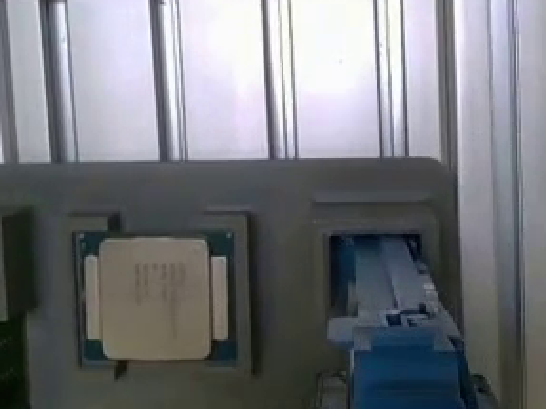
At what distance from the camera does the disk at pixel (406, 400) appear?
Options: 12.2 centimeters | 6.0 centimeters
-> 12.2 centimeters
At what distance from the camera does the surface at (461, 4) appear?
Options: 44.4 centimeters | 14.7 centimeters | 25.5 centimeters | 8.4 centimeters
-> 25.5 centimeters
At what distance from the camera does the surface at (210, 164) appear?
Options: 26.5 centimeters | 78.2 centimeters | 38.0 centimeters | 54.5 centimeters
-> 26.5 centimeters
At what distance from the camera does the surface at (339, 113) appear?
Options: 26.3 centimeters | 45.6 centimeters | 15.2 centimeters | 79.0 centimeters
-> 26.3 centimeters
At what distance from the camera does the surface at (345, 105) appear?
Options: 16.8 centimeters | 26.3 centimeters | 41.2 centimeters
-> 26.3 centimeters
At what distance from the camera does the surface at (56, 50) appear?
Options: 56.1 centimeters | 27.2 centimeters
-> 27.2 centimeters
